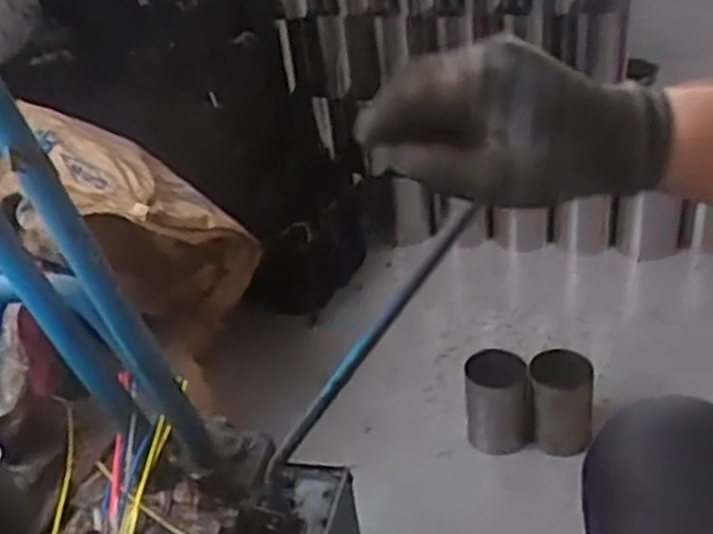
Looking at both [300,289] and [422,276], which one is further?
[300,289]

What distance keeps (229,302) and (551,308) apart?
2.057ft

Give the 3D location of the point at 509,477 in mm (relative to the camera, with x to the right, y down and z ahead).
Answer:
(217, 299, 1214)

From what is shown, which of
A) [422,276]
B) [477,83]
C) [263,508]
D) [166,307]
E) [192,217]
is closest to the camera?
[477,83]

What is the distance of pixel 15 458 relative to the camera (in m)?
0.802

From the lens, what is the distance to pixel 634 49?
151.8 cm

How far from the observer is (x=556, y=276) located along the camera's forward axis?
5.190ft

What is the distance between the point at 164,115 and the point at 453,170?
114.4cm

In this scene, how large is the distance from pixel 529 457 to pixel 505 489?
0.064m

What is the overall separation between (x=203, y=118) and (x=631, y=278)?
0.834 metres

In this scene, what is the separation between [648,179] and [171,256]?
2.749 ft

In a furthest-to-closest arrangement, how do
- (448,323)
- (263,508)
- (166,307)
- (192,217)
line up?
(448,323) > (166,307) > (192,217) > (263,508)

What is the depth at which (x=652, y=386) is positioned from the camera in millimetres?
1371

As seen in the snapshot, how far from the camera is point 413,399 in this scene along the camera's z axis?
134.4cm

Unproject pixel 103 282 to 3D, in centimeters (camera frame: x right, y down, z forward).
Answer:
(-19.3, 1.2, 65.6)

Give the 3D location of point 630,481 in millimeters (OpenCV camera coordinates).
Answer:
(192, 150, 597)

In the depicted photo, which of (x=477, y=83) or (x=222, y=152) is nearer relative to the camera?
(x=477, y=83)

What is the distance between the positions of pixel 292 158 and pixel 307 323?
31.8cm

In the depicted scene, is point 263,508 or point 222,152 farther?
point 222,152

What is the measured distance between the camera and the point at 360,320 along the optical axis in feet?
5.407

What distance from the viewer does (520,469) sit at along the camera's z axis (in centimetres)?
122.2

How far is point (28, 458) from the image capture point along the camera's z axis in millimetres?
808

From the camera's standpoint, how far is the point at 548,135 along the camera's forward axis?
431 mm
